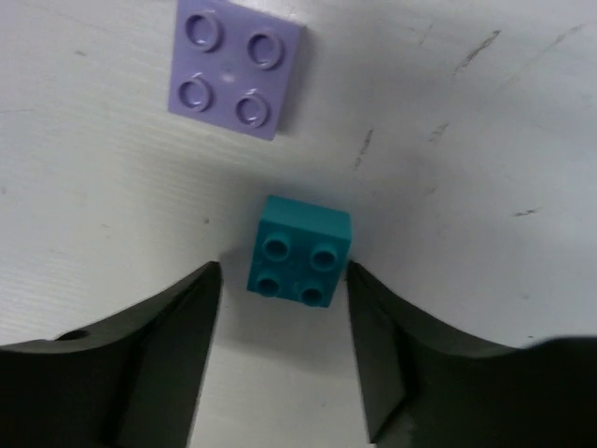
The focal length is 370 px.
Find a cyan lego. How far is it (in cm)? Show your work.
Location: (299, 250)
Edge pixels: (290, 300), (311, 205)
Size in pixels = √((311 - 290)² + (300 - 205)²) = 97 px
Real size ≈ 3.5 cm
Distance from the camera = focal length · real size / size in pixels = 370 · 3.5 / 97 = 13.4 cm
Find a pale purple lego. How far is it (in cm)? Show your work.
Location: (238, 65)
Edge pixels: (173, 50), (288, 81)
Size in pixels = √((288 - 173)² + (81 - 50)²) = 119 px
Real size ≈ 3.2 cm
Distance from the camera = focal length · real size / size in pixels = 370 · 3.2 / 119 = 9.9 cm
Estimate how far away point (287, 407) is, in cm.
19.9
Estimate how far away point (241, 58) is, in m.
0.094
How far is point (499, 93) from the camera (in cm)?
11.2
